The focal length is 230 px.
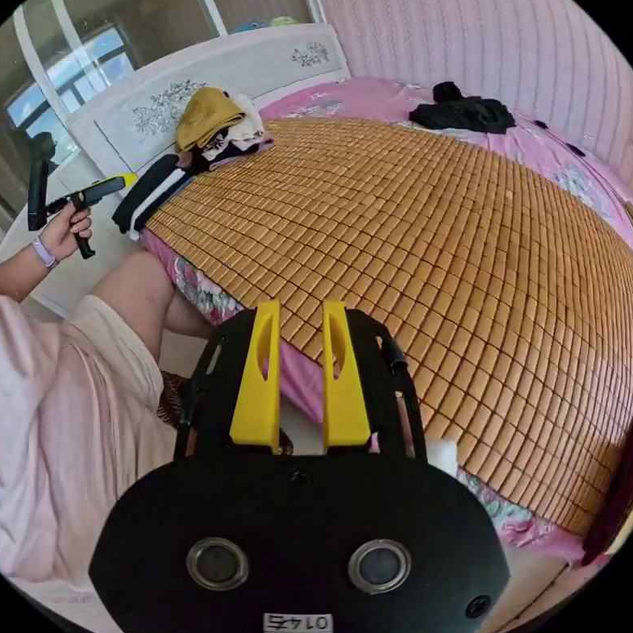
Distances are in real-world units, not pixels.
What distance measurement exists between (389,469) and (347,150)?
0.656 metres

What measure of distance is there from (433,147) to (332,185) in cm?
33.5

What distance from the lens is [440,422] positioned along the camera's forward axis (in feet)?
0.720

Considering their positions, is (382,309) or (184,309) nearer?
(382,309)

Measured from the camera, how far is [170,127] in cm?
61.0

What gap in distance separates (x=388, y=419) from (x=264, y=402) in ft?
0.129

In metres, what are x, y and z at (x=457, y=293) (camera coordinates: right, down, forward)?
(0.196, -0.028, 0.282)

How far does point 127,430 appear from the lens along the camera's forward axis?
181 millimetres

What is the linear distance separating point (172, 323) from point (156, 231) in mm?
266

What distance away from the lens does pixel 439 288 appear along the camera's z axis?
0.291 meters

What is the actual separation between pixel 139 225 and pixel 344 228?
641 millimetres

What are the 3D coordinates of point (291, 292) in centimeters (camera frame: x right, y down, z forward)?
(-3.6, -3.5, 32.4)

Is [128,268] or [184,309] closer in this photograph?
[128,268]

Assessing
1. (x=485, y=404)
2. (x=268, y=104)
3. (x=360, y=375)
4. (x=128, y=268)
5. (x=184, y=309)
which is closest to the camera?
(x=360, y=375)

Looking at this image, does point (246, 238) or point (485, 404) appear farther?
point (246, 238)

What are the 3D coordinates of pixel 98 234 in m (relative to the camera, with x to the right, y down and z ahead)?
(-1.012, -0.370, 0.706)

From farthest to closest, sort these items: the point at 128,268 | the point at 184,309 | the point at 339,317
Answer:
the point at 184,309
the point at 128,268
the point at 339,317

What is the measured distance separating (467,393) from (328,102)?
49.65 inches

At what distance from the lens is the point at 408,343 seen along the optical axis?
0.874 feet

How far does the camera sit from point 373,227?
14.10 inches

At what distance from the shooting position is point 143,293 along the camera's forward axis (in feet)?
1.223

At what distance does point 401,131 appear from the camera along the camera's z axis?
53.2 cm

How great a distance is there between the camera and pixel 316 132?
0.597 metres
